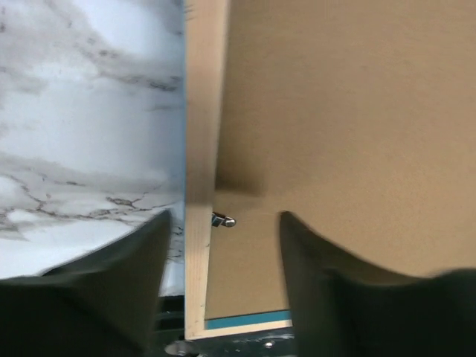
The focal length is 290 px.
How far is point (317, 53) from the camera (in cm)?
12.4
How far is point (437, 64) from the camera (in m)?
0.137
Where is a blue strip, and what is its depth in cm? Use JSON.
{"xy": [273, 316], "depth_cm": 25.7}
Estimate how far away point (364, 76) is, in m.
0.135
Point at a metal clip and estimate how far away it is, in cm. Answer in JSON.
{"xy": [219, 219], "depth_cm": 17.4}
